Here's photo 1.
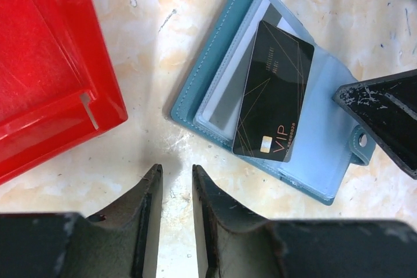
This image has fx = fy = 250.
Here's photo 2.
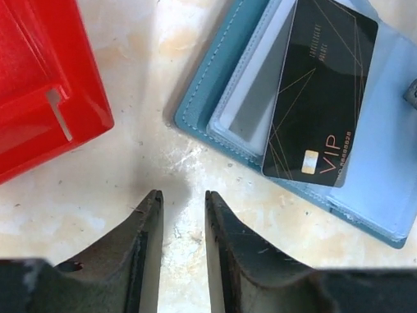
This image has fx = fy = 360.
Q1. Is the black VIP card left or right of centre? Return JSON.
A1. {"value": "right"}

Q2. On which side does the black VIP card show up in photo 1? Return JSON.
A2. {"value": "right"}

